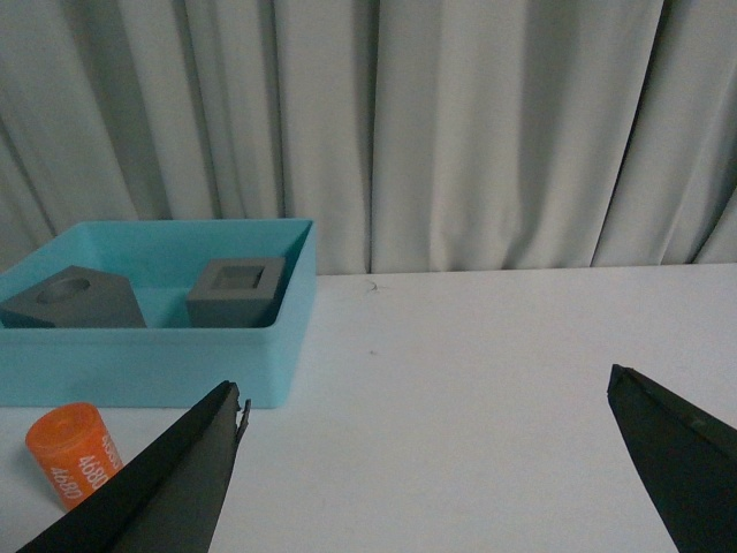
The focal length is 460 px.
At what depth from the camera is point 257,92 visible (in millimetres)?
511

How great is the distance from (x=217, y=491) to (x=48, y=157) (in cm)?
62.0

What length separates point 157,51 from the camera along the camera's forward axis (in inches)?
19.00

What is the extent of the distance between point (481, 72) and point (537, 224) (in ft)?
0.716

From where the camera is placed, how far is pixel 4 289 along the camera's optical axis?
18.70 inches

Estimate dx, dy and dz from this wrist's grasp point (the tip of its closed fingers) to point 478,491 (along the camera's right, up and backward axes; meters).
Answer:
(0.081, -0.148, -0.271)

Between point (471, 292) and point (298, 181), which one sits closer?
point (298, 181)

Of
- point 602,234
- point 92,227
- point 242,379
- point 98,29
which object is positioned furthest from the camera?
point 602,234

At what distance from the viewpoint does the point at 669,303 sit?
1.942 ft

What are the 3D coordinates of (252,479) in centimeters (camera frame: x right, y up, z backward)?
(-9.9, -16.7, -38.6)

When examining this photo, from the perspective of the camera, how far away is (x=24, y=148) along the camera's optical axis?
55.6 cm

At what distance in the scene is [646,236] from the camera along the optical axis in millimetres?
638

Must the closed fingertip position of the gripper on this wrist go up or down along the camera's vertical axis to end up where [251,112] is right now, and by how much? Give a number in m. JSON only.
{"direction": "up", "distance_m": 0.215}

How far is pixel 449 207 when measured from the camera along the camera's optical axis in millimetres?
623

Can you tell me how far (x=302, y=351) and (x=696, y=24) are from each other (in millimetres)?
545

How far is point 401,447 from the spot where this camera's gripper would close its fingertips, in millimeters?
336

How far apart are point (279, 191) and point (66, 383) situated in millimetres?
319

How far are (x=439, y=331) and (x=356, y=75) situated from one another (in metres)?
0.313

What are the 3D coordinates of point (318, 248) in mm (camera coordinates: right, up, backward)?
(-71, 47, -642)

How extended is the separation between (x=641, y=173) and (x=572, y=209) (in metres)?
0.090

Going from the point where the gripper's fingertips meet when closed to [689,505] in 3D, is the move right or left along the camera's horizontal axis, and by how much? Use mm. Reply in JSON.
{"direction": "right", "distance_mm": 48}

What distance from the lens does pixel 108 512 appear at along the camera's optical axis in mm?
64

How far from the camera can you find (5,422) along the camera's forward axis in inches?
17.56

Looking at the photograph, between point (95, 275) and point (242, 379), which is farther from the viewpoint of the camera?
point (95, 275)

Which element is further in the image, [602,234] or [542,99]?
[602,234]

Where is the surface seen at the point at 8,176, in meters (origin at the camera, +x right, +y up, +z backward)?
(-0.459, 0.134, -0.577)

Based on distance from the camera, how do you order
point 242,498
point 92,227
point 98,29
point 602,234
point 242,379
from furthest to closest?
point 602,234, point 92,227, point 98,29, point 242,379, point 242,498
